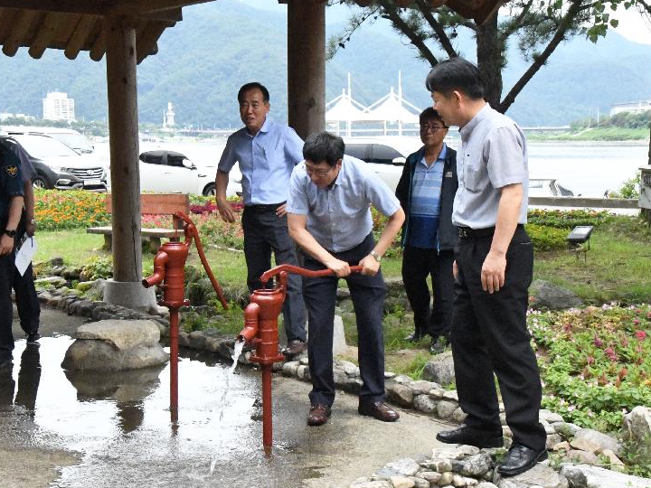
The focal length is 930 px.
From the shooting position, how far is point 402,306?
887 centimetres

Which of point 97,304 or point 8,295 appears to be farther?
point 97,304

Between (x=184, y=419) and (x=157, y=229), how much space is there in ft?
24.7

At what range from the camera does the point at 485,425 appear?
190 inches

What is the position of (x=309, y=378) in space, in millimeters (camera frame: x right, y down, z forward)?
(-108, 917, 6383)

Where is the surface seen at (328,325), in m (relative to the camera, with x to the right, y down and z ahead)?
(0.02, 0.48, 5.44)

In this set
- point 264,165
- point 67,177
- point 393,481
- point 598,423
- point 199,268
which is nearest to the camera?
point 393,481

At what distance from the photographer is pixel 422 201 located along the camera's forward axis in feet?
23.2

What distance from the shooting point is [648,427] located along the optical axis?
16.0 ft

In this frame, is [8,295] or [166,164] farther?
[166,164]

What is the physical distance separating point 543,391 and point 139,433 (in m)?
2.55

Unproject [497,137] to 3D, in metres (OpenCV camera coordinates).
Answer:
(0.80, -0.49, 4.36)

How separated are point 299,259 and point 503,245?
9.45ft

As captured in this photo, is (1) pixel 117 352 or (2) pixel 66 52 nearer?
(1) pixel 117 352

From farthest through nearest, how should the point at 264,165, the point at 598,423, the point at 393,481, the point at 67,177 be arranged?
the point at 67,177, the point at 264,165, the point at 598,423, the point at 393,481

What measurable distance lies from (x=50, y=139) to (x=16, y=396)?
2109cm

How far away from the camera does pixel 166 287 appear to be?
5.70 meters

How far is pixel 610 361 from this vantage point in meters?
6.55

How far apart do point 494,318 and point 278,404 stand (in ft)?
6.21

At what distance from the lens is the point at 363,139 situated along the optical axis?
23768 mm

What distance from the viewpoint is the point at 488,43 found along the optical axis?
12.7 m

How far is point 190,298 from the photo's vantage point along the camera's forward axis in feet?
31.0

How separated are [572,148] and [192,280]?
6942 cm
